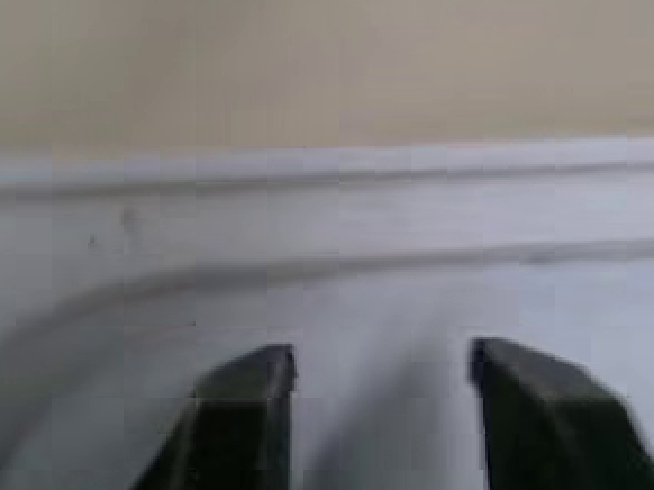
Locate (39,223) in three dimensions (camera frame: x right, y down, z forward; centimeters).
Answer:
(-3.0, -0.2, 9.4)

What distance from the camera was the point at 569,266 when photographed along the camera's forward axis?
4.62 inches

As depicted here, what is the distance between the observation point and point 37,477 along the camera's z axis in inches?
3.67

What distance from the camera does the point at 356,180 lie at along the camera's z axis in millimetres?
106

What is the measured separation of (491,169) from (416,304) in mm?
20

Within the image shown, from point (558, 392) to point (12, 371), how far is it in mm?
56

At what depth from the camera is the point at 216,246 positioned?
9.9 cm

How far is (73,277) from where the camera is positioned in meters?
0.09

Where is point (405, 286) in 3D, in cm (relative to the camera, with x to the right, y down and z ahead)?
(0.9, 0.5, 10.8)

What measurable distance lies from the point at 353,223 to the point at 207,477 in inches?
1.70

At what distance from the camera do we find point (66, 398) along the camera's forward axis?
0.10m

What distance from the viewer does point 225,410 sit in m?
0.08

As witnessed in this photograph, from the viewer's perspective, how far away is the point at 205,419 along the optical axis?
7.5 cm

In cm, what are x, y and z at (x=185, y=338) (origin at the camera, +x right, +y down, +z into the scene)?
(-1.6, 1.1, 9.9)

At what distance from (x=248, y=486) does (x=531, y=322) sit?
0.181ft

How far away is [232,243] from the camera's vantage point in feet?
0.33
